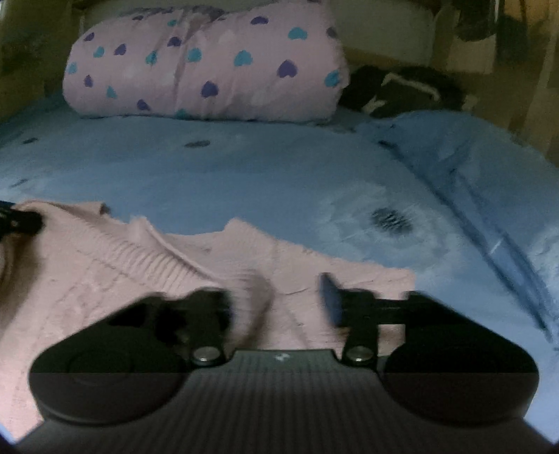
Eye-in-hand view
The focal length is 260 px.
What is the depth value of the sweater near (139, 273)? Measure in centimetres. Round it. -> 14 centimetres
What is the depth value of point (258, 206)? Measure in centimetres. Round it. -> 28 centimetres
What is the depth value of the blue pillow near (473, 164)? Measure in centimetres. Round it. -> 33 centimetres
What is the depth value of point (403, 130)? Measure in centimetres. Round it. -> 50 centimetres
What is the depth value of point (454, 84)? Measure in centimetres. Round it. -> 74 centimetres
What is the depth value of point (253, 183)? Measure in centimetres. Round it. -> 32 centimetres
